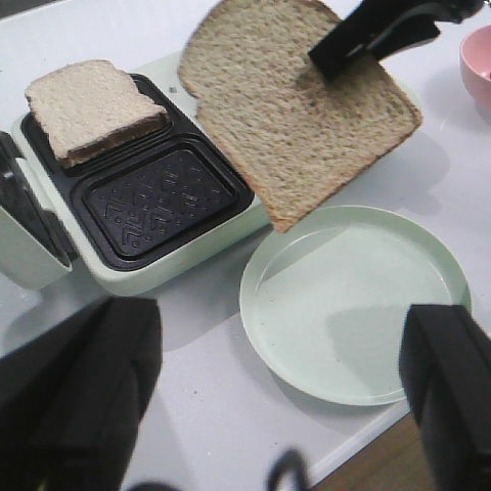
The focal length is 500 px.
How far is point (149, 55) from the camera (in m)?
0.686
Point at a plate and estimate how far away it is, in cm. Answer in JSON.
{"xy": [329, 286], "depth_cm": 42.7}
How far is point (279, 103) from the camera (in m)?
0.297
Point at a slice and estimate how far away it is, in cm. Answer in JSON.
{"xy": [88, 106], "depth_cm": 49.4}
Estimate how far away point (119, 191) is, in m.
0.445
